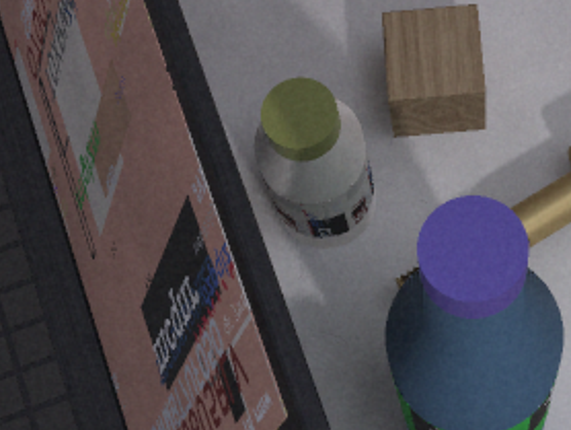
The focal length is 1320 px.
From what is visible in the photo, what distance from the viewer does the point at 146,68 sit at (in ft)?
1.453

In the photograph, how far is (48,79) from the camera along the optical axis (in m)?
0.575

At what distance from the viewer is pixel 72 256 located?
23.62 inches

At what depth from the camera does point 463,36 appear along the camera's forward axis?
581mm

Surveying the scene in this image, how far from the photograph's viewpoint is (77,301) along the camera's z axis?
0.597 m

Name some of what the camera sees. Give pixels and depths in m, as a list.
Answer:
- bottle [315,163]: 0.526 m

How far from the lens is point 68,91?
546 mm

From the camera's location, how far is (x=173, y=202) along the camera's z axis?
44.3 centimetres

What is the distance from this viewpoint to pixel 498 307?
0.356 meters
